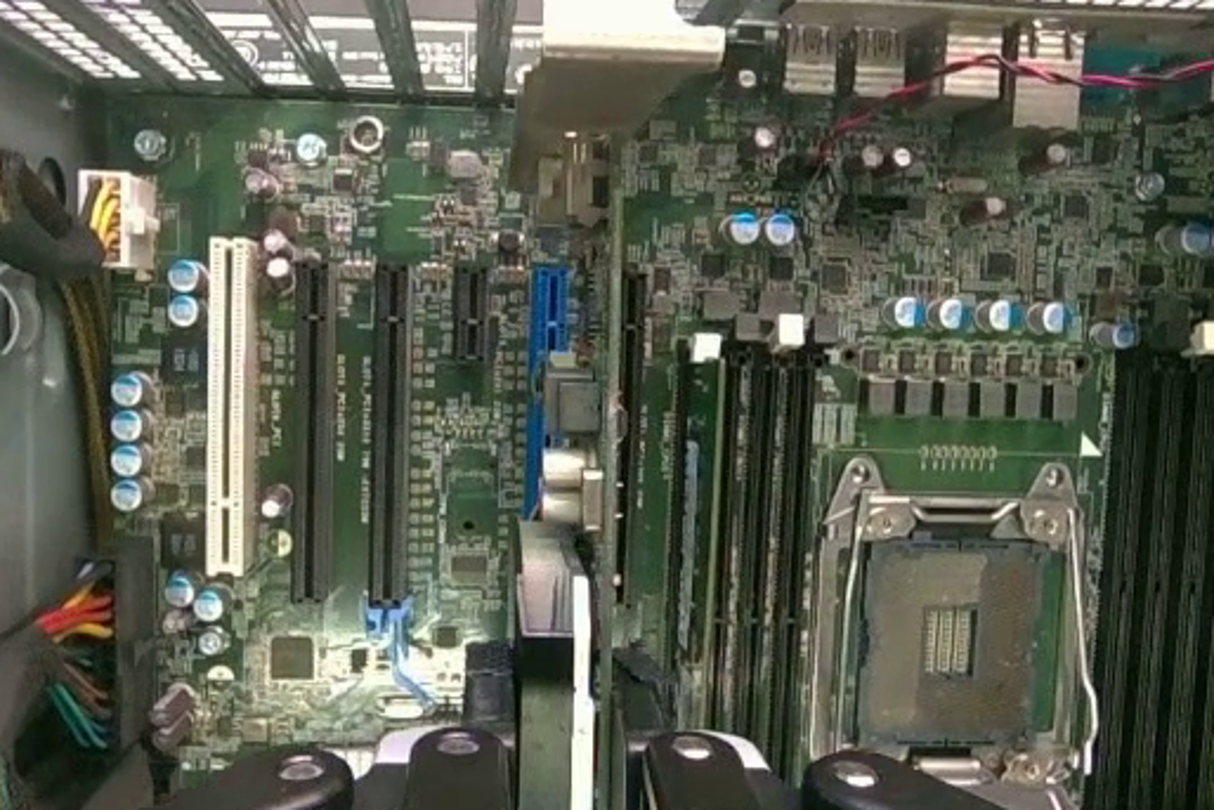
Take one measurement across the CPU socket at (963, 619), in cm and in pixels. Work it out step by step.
Real size ≈ 7.7 cm
Edge pixels: (817, 614), (1081, 623)
Size in the image = √((1081 - 817)² + (623 - 614)²) = 264 px
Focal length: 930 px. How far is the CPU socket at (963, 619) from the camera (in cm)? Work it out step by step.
Depth = focal length × real size / size in the image = 930 × 7.7 / 264 = 27.1 cm
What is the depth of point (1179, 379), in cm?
25.4
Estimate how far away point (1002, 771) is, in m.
0.258
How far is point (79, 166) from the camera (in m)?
0.239
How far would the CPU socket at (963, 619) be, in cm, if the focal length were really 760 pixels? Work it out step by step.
Depth = focal length × real size / size in the image = 760 × 7.7 / 264 = 22.2 cm
